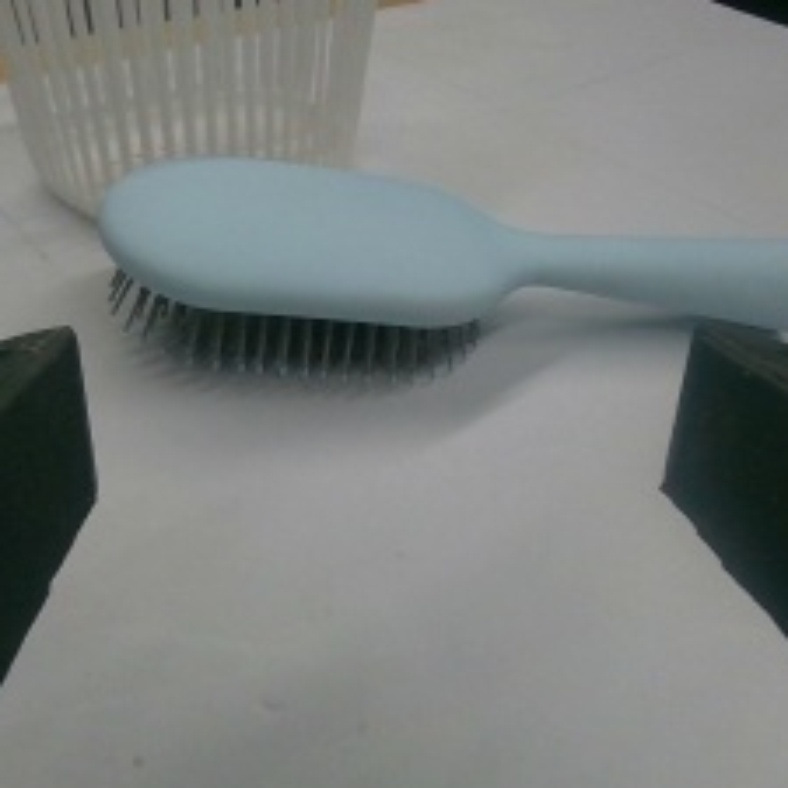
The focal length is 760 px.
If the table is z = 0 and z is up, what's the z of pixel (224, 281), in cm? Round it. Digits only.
4

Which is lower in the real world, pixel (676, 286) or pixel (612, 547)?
pixel (612, 547)

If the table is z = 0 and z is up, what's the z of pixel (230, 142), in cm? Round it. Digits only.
3

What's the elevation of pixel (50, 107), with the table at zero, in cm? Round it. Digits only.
4

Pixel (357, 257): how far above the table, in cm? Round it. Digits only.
4

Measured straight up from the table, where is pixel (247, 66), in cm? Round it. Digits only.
6

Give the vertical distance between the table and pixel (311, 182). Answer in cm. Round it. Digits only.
4

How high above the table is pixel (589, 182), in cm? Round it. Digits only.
0

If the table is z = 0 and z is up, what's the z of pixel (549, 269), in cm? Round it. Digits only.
3

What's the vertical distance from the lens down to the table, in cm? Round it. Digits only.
15

